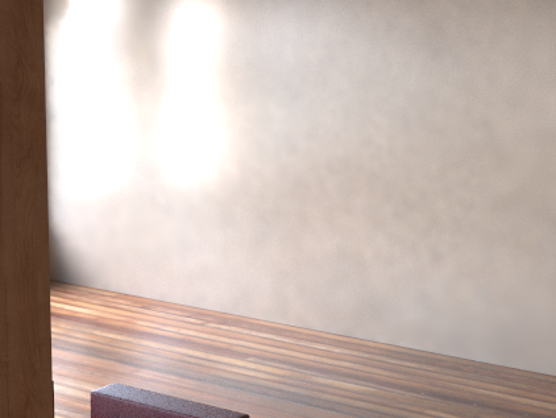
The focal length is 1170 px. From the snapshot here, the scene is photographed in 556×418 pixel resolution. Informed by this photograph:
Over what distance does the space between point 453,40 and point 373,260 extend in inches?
71.0

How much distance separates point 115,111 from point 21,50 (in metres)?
5.97

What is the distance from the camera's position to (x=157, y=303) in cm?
1018

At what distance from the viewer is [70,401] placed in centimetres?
762

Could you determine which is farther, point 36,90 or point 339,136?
point 339,136

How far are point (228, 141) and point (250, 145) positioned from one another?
0.23 metres

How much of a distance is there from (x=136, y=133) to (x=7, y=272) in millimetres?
5853

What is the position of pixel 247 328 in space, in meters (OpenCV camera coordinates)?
(-0.24, 0.96, 9.39)

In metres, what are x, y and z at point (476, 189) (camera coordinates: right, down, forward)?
(1.43, -0.14, 8.35)

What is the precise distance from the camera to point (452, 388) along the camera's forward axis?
7879 millimetres

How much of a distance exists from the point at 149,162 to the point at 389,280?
251cm

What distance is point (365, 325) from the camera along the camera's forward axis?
9070 millimetres

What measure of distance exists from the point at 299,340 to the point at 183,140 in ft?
6.72

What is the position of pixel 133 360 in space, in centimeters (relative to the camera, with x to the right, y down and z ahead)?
(-102, 109, 852)

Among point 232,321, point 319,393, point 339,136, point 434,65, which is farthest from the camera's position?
point 232,321

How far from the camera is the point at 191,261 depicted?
10042 millimetres

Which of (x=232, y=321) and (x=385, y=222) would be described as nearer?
(x=385, y=222)

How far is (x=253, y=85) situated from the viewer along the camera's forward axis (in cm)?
942

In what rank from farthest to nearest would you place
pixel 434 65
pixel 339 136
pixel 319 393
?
pixel 339 136, pixel 434 65, pixel 319 393

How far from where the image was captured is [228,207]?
9.73m

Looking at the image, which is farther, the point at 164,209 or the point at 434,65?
the point at 164,209

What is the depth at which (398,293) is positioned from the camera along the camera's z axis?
886 centimetres

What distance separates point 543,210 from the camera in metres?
8.06
